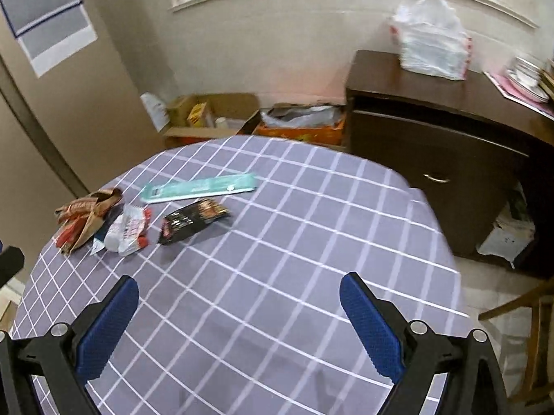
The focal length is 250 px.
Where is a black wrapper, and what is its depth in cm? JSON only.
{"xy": [193, 221], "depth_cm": 26.7}
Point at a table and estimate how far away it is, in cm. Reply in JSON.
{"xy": [279, 239], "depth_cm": 24.3}
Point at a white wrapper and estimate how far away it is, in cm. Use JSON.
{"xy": [128, 231], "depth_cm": 28.5}
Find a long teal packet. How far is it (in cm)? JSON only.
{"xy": [197, 190], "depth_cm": 31.4}
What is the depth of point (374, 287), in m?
0.18
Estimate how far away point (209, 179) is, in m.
0.32
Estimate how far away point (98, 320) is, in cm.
7.2
